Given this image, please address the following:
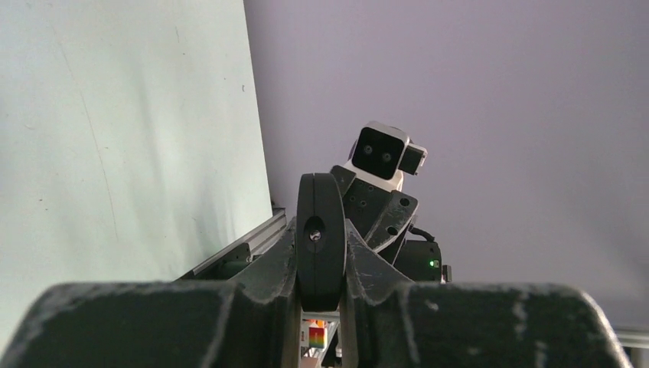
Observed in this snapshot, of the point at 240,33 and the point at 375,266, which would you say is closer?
the point at 375,266

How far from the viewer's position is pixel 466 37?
2.264 feet

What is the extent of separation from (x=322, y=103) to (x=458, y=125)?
1.050ft

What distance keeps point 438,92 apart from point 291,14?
1.281 ft

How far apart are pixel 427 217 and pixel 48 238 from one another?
0.698 metres

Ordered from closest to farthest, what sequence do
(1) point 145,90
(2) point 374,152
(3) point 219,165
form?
(2) point 374,152, (1) point 145,90, (3) point 219,165

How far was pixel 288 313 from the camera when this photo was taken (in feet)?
0.213

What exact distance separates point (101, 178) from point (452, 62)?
0.678 m

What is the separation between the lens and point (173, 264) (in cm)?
51.5

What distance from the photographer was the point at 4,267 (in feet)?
1.021

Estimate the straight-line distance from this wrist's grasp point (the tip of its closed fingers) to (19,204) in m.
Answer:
0.351

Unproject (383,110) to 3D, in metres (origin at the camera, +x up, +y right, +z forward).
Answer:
(0.171, 0.132, 0.766)

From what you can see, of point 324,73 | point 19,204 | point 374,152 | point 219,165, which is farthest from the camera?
point 324,73

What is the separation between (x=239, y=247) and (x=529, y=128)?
65.5 cm

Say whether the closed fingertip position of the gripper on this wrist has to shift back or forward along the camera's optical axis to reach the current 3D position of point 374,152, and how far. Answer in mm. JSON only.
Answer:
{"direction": "forward", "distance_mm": 144}

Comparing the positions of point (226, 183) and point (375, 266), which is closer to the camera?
point (375, 266)

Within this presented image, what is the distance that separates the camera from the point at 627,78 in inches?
24.71

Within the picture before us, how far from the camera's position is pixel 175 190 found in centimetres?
52.7

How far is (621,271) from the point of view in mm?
698

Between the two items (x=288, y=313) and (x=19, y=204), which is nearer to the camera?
(x=288, y=313)

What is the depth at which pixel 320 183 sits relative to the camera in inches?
3.83

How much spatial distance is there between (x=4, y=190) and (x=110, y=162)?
0.381ft

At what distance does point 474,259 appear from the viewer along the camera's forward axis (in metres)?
0.781

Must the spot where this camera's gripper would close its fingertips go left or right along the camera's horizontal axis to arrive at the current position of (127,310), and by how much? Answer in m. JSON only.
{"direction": "left", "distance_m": 0.019}

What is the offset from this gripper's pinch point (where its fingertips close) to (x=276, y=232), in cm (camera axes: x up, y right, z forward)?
(-10.6, -12.9, 70.6)

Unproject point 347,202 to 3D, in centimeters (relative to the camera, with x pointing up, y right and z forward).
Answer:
(-1.4, 1.6, 27.1)

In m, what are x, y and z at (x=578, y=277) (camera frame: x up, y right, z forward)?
(-0.208, 0.559, 0.726)
